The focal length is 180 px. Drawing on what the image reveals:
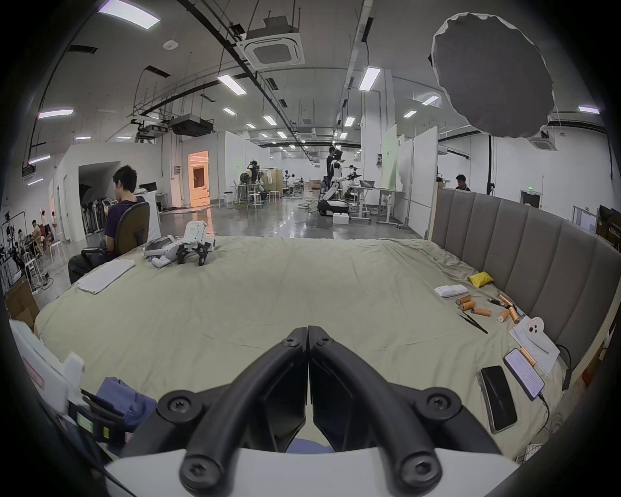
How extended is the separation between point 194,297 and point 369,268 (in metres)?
0.64

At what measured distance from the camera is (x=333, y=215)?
3.54m

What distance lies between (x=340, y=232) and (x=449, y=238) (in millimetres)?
2206

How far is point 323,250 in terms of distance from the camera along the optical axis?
0.89m

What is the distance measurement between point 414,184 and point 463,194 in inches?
102.22

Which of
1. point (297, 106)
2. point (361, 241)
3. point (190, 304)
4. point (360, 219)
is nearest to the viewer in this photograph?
point (190, 304)

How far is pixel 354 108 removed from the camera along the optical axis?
5364 millimetres

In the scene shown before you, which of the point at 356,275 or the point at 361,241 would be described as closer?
the point at 356,275

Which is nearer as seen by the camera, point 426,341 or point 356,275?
point 426,341

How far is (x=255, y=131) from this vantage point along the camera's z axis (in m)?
6.45

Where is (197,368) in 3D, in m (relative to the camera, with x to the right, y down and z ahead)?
(-0.228, 0.239, 0.272)

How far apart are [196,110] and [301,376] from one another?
27.118ft

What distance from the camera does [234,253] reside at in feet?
2.75

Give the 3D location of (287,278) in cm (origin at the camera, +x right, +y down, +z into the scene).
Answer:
(-8.2, 10.3, 64.1)

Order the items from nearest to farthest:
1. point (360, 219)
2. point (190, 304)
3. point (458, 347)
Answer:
1. point (458, 347)
2. point (190, 304)
3. point (360, 219)

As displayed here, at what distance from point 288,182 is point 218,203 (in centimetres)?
272.8

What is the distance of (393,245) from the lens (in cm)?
95.8

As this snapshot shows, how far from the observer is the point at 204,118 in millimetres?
5206

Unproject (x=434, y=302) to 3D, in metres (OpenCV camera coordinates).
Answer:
(0.390, 0.168, 0.476)

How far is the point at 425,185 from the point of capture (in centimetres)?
243.0

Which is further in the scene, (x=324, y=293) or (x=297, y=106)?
(x=297, y=106)

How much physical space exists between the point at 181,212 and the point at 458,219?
22.393 feet

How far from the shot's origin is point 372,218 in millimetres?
4055
